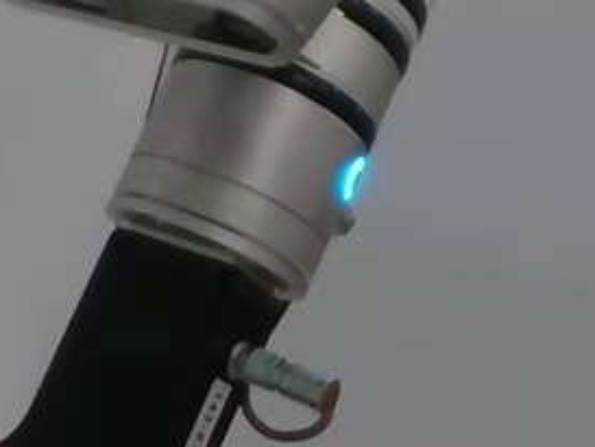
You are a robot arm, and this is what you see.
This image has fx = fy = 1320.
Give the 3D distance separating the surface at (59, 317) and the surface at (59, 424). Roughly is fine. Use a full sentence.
Between the surface at (59, 317) and the surface at (59, 424), the distance is 66 centimeters.
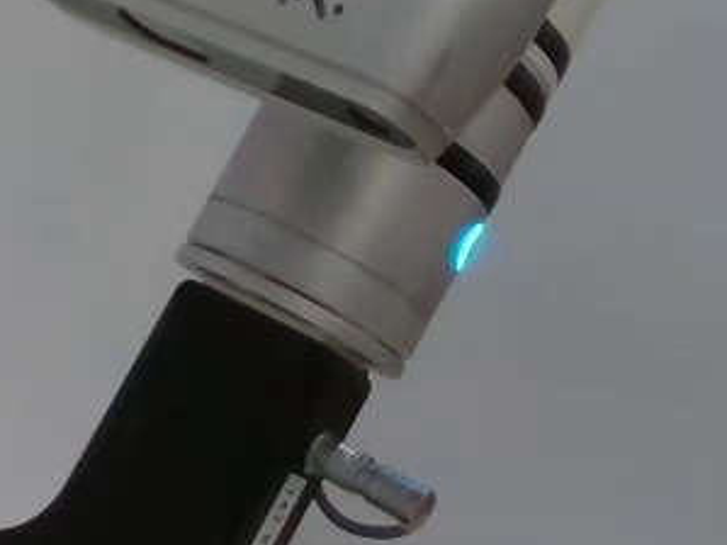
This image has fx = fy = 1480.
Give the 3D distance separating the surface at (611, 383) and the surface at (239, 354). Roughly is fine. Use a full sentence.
Between the surface at (611, 383) and the surface at (239, 354), the distance is 66 centimeters.
